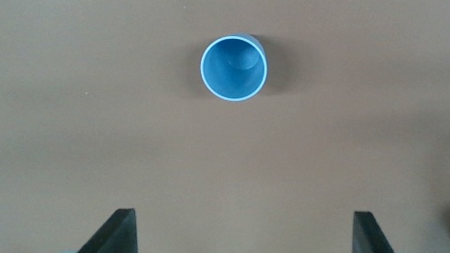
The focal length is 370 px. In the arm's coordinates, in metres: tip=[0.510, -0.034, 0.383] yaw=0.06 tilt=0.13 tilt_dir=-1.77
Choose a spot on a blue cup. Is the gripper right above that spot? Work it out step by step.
Blue cup: at (233, 63)
Going straight down, the gripper lands at: (271, 63)
Error right in the picture ≈ -0.054 m
Error up in the picture ≈ 0.001 m
Picture right, in the arm's axes = (cos(yaw), sin(yaw)) = (cos(0.06), sin(0.06)) = (0.998, 0.060)
Picture up, in the arm's axes = (-sin(yaw), cos(yaw)) = (-0.060, 0.998)
Move = error right × picture right + error up × picture up = -0.054 × (0.998, 0.060) + 0.001 × (-0.060, 0.998) = (-0.054, -0.002) m
Goal = tip + move = (0.510, -0.034) + (-0.054, -0.002) = (0.456, -0.036) m
Length of the move = √((-0.054)² + (-0.002)²) = 0.054 m
Lined up (within 0.02 m)? 0.054 ≥ 0.02, so no
